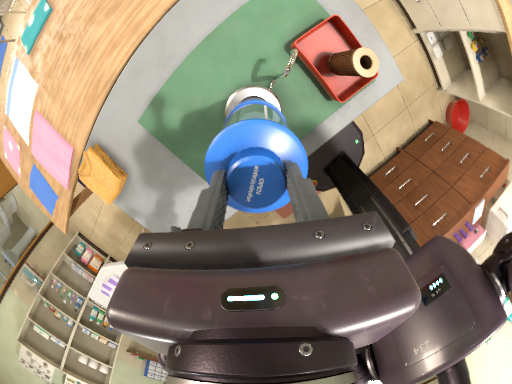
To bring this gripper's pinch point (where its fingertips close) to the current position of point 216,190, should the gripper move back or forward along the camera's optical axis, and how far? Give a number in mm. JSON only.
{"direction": "back", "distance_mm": 32}

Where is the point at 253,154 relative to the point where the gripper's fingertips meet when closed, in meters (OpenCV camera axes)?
(-0.002, -0.014, -0.024)

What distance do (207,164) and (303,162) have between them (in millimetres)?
82

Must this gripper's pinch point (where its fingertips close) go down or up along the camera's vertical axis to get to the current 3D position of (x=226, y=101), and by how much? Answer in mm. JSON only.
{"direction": "up", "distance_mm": 196}

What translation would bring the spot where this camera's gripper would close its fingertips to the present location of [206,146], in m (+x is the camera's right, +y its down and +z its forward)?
(-0.126, -0.102, 0.312)

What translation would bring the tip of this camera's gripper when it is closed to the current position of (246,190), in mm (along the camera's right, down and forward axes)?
(-8, 12, -11)

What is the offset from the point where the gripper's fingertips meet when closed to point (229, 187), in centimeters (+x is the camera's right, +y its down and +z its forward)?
(-2.1, 1.0, -1.3)

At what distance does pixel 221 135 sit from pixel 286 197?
8.1cm

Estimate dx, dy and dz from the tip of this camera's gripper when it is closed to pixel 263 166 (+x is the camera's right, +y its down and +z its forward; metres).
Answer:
(0.005, -0.005, -0.022)

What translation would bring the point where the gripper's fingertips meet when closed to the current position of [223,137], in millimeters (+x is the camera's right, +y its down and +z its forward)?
(-26, -30, -13)

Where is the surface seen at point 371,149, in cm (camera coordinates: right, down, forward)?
(89.9, -33.1, 131.7)

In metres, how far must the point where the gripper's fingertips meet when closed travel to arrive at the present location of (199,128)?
0.348

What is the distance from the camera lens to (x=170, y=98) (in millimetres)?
403

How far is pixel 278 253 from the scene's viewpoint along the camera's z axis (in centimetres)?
6.5

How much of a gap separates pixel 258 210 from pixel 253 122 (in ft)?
0.277

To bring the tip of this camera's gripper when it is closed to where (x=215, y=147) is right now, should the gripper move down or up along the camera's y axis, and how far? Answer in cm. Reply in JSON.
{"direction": "up", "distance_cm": 2.3}

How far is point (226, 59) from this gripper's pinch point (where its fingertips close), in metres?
0.350

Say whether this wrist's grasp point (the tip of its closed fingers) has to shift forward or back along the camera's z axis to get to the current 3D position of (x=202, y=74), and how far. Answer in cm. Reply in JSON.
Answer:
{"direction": "forward", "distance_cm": 21.5}

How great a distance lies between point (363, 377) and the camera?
24.6 cm

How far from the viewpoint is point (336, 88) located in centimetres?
39.3
